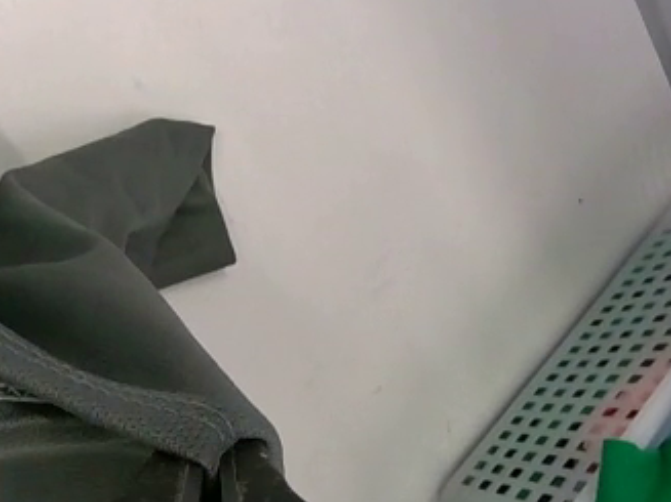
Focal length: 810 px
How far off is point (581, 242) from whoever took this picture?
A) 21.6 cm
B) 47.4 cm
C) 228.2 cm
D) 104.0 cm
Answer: B)
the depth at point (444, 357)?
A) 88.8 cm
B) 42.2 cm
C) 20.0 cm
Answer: B)
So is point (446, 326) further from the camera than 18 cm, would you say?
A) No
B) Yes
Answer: B)
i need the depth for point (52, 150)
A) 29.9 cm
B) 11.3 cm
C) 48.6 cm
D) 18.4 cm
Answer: A)
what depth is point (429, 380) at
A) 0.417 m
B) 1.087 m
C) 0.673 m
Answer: A)
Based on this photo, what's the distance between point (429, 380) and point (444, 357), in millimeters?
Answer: 14 mm
